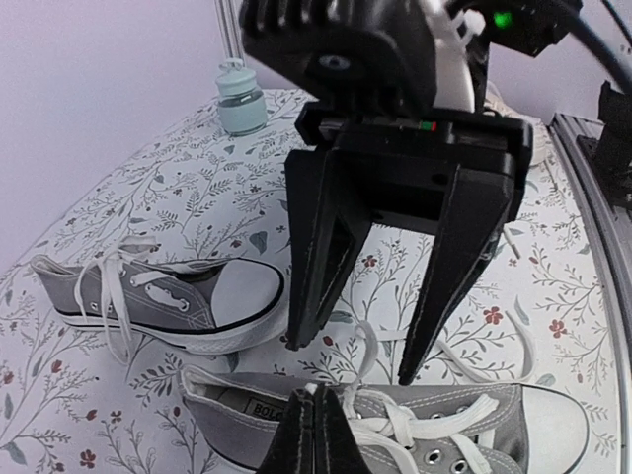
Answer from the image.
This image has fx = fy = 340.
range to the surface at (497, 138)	4 inches
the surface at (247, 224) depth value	14 inches
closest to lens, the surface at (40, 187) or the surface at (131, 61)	the surface at (40, 187)
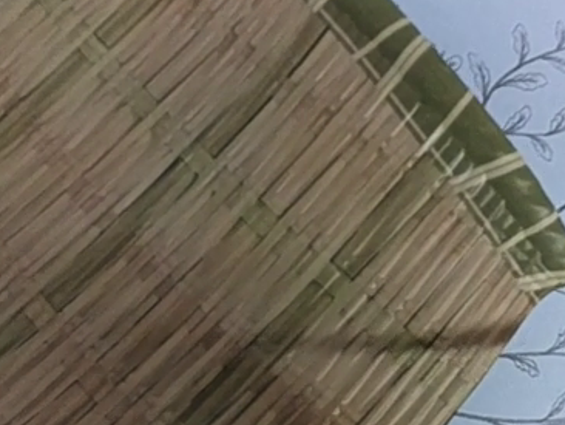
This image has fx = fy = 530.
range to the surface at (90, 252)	5 inches
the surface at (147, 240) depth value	5 inches
